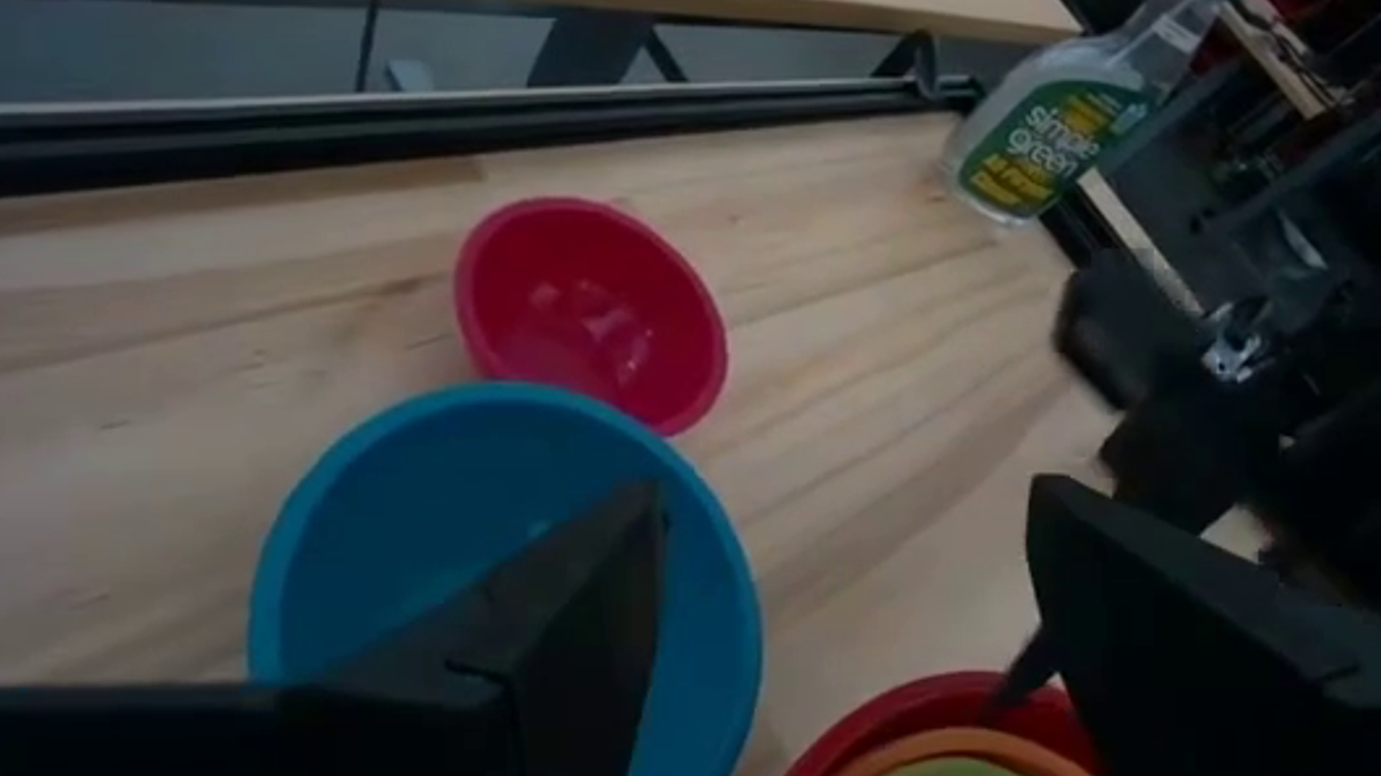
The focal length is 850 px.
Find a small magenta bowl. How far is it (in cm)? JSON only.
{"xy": [591, 312], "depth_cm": 37.8}
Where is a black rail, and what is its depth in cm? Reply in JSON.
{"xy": [413, 116], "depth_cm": 38.8}
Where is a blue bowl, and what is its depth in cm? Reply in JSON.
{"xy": [465, 547], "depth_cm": 30.2}
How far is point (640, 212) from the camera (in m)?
0.464
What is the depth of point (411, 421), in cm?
26.1
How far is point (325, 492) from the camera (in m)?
0.236
